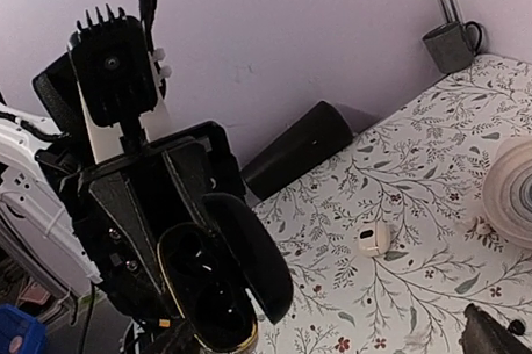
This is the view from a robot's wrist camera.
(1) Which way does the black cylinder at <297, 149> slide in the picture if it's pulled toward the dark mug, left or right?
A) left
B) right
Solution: B) right
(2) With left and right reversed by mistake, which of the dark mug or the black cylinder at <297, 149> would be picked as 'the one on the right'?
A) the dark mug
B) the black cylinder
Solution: B) the black cylinder
